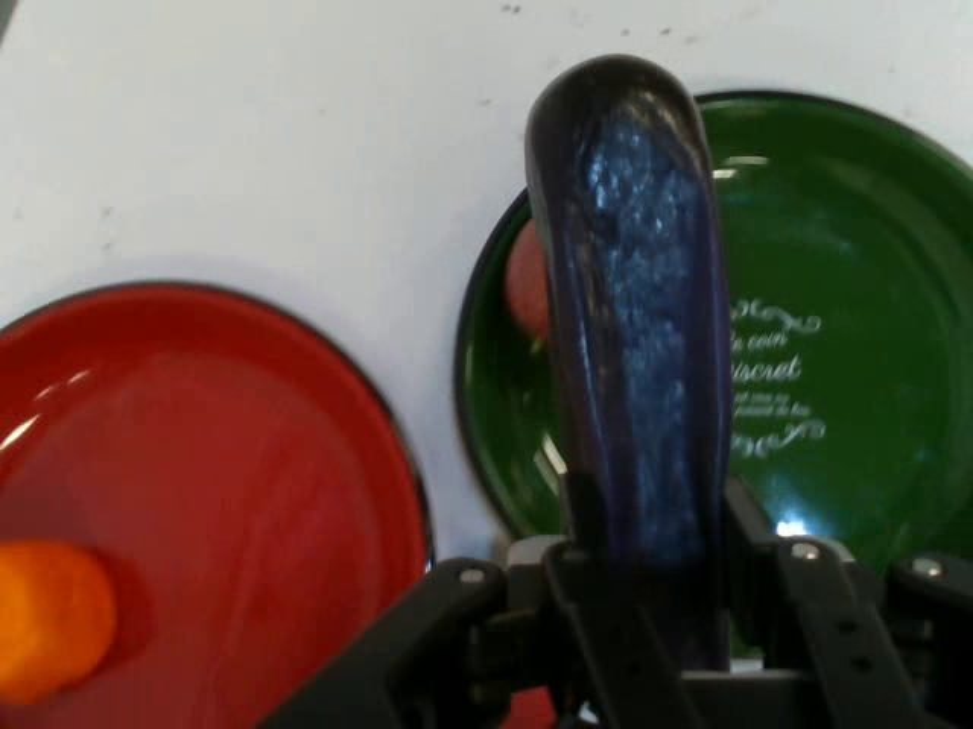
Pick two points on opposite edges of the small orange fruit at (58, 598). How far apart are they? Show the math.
True span ≈ 5.8 cm
Endpoints: (58, 542), (58, 690)
Span in pixels = 690 - 542 = 148 px
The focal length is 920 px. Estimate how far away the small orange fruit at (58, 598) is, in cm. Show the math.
Distance = focal length · true span / span in pixels = 920 · 5.8 / 148 = 36.1 cm
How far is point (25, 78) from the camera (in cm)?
46.7
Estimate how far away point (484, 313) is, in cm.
37.1
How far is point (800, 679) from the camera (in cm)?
10.7
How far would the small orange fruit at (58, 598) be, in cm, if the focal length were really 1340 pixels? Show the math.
Distance = focal length · true span / span in pixels = 1340 · 5.8 / 148 = 52.5 cm
